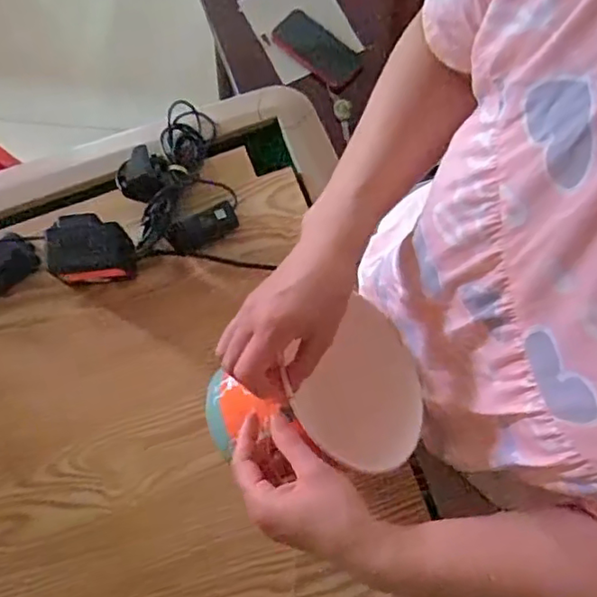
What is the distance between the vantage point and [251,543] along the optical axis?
0.581 m

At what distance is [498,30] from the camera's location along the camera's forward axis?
31.6cm

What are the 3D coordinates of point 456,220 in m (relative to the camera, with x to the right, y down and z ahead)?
(0.093, -0.045, 0.362)

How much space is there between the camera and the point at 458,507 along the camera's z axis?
20.06 inches

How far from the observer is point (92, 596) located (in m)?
0.566

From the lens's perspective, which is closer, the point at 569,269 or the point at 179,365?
the point at 569,269

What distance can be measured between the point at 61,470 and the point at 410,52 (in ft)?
1.662

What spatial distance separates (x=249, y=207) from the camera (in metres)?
0.659

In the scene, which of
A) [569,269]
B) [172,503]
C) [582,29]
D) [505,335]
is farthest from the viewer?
[172,503]

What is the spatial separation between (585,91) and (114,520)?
542mm

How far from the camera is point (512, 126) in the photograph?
1.057 feet

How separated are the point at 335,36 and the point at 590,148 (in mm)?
935

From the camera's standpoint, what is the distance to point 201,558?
1.888ft

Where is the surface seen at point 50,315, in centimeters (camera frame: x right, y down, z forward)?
(-27.2, 2.0, 63.4)

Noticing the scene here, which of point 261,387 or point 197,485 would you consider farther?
point 197,485

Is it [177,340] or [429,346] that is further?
[177,340]

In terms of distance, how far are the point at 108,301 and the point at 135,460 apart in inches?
6.88

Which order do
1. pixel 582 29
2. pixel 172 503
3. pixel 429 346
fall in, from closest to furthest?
pixel 582 29
pixel 429 346
pixel 172 503

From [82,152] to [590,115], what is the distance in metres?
0.571

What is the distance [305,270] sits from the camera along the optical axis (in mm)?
414

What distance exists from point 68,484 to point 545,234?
20.00 inches

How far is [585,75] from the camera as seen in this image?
27.4cm

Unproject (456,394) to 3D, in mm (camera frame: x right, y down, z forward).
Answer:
(122, 76, 462)
